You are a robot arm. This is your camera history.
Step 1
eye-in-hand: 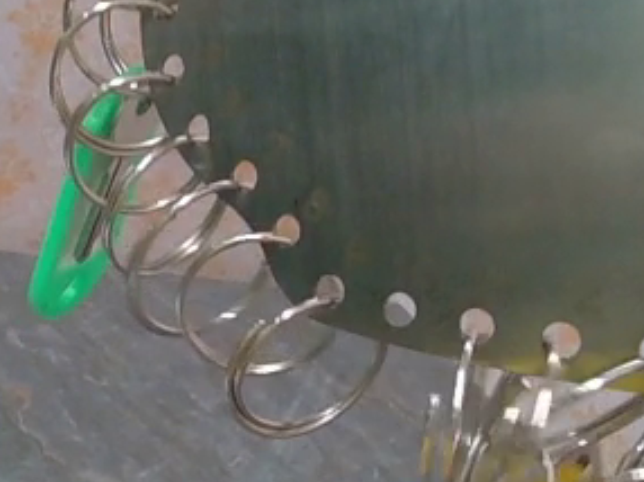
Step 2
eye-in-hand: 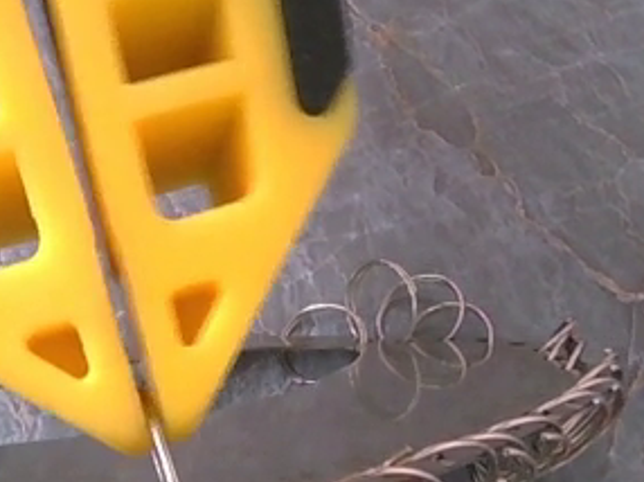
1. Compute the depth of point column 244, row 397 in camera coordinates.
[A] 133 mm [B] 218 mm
B
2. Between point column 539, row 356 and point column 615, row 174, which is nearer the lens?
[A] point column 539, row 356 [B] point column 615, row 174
A
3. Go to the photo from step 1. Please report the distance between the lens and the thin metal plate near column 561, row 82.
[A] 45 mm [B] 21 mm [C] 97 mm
C
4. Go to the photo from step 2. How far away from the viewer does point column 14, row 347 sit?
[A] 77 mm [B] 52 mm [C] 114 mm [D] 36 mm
A
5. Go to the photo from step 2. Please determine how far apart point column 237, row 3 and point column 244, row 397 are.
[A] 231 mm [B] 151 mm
B
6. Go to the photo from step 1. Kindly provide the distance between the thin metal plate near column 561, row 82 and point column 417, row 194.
20 mm
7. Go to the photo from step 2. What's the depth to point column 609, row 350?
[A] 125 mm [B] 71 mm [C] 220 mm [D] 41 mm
C
